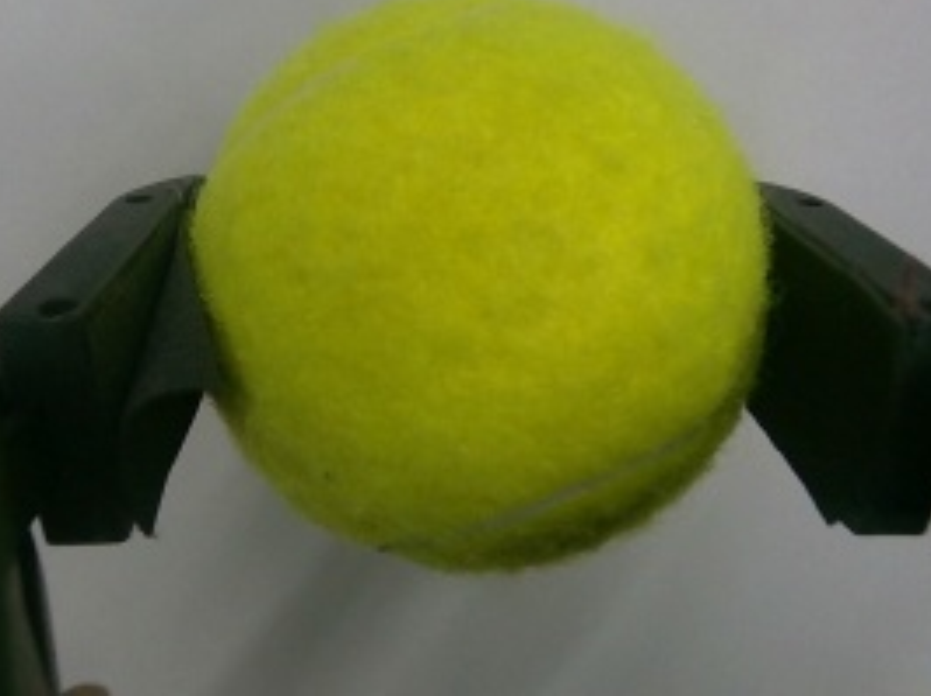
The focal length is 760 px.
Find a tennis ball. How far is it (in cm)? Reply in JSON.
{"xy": [481, 232], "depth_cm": 7.4}
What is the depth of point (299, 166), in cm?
8.1
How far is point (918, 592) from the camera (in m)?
0.151
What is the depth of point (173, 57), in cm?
14.9
